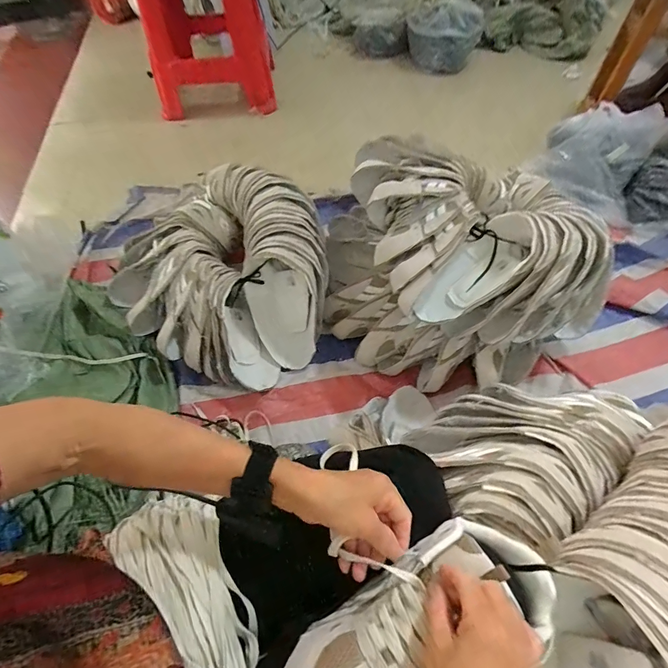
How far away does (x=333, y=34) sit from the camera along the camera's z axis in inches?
63.42

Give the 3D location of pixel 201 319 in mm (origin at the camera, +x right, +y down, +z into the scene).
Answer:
(-265, -28, 764)

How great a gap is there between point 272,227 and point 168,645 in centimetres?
67.9

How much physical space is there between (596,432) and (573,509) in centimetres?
11.5

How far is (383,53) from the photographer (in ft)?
4.781

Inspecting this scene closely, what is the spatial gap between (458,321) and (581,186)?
641mm

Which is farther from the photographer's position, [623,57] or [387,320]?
[623,57]

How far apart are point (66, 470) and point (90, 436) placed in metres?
0.033

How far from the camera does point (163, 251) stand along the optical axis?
816 mm

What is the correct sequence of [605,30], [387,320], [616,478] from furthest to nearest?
[605,30] > [387,320] > [616,478]

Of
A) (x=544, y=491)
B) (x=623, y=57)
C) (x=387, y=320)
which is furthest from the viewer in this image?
(x=623, y=57)

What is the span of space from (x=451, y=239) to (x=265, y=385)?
17.85 inches

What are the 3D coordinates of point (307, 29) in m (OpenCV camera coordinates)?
(-0.112, -1.291, 1.626)

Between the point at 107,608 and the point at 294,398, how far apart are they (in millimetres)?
522

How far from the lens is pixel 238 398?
30.44 inches

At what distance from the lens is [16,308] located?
815mm

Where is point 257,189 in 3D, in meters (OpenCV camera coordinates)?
(-0.173, -0.326, 0.862)

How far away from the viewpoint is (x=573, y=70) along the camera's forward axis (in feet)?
4.677

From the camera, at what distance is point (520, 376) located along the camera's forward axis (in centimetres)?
74.7

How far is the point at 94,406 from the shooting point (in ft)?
1.017

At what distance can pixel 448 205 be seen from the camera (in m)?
0.699

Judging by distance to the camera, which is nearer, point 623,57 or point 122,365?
point 122,365
